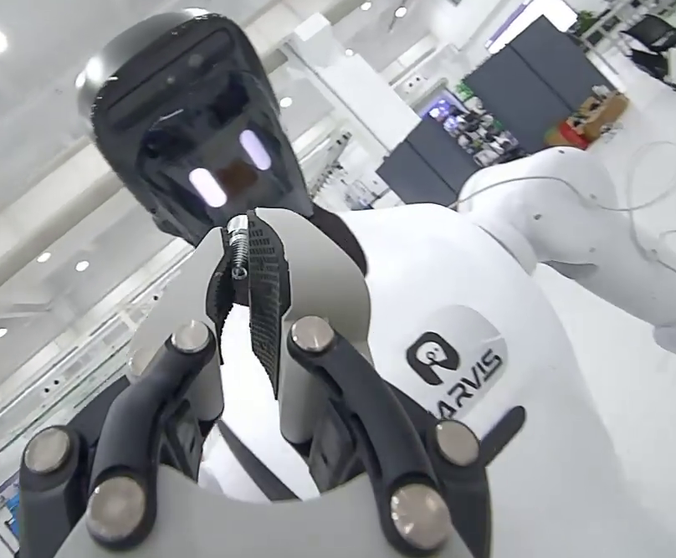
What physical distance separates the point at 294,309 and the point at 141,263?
241.67 inches

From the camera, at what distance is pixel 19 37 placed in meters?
2.72

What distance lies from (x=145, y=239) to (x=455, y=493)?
615.7 cm

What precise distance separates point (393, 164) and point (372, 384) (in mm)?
3980

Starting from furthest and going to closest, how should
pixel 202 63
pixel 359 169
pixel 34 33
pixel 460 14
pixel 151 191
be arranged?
pixel 460 14 > pixel 359 169 > pixel 34 33 > pixel 151 191 > pixel 202 63

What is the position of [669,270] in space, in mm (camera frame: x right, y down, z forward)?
(345, -8, 455)

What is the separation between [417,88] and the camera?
228.28 inches

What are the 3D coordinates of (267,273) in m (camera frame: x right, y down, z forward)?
(-0.021, -0.001, 0.114)

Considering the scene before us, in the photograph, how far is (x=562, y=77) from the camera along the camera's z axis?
128.75 inches

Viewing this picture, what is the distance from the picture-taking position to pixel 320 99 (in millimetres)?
4716

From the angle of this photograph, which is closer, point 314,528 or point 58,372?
point 314,528

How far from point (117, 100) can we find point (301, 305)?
9.73 inches

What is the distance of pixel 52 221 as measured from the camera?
3.89m

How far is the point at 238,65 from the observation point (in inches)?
11.33

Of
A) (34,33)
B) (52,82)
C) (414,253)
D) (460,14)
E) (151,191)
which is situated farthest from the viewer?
(460,14)

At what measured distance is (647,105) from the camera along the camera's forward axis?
334.0 cm

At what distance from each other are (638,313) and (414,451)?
532 millimetres

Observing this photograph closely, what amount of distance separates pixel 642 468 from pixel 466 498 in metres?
1.63

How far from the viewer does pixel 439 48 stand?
18.902ft

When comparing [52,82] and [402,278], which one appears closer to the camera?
[402,278]

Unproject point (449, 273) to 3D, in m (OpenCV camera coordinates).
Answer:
(0.082, -0.003, 0.323)

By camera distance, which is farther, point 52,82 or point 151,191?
point 52,82

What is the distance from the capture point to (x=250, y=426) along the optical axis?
0.33 metres
